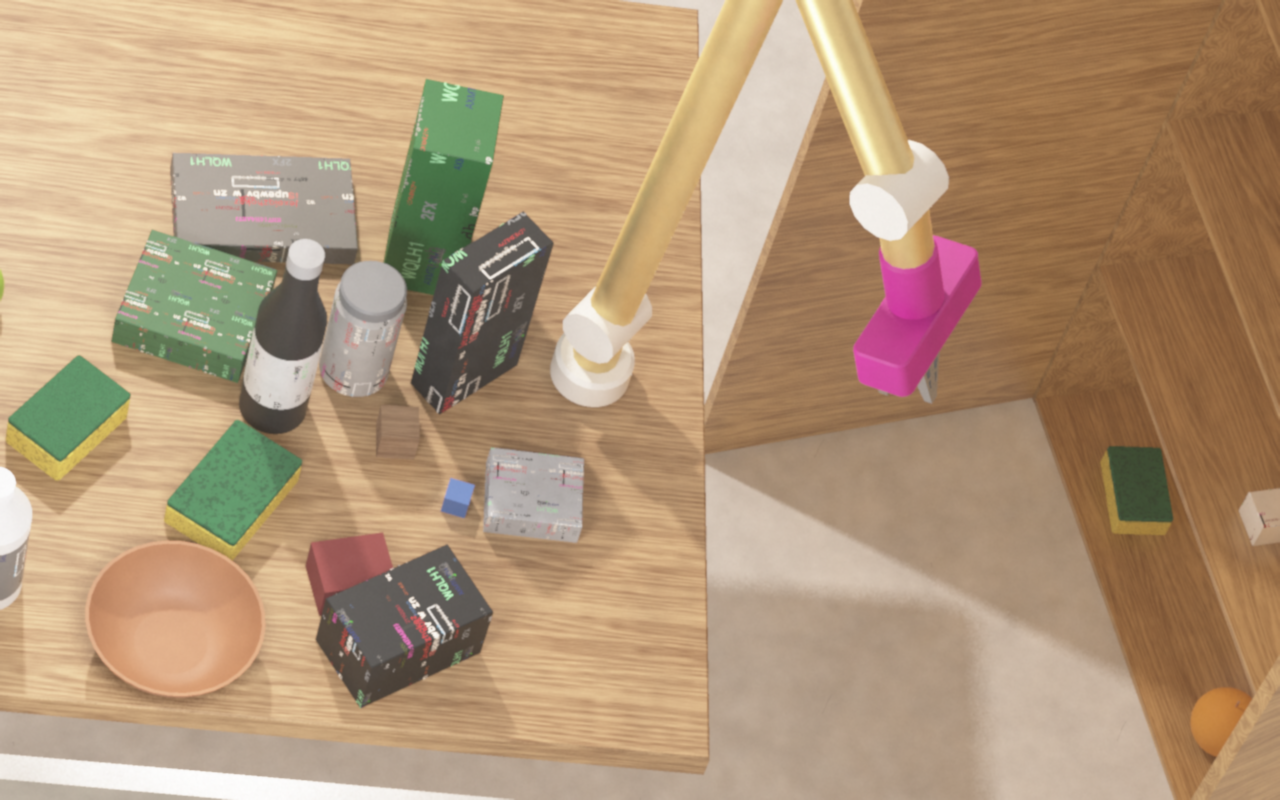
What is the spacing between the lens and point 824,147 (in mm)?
4323

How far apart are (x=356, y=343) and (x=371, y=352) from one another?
18mm

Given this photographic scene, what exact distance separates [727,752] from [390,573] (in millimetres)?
931

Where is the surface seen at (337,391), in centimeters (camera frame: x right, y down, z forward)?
(-26.5, -0.7, 389.1)

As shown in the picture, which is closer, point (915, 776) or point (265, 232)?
point (265, 232)

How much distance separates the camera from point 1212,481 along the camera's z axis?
4.557 m

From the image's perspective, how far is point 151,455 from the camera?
382.5cm

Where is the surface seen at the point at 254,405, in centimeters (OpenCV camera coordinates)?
(-33.3, 0.5, 383.6)

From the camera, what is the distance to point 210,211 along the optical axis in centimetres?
394.9

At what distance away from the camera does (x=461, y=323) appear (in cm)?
379.3

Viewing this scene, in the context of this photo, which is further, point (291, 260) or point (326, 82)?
point (326, 82)

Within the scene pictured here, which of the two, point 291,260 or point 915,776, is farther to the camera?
point 915,776

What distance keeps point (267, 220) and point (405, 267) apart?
0.430 feet

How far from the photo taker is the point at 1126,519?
188.48 inches

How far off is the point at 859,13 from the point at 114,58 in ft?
2.274

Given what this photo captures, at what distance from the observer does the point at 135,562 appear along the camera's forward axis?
3725mm

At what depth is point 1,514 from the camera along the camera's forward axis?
3.612 m

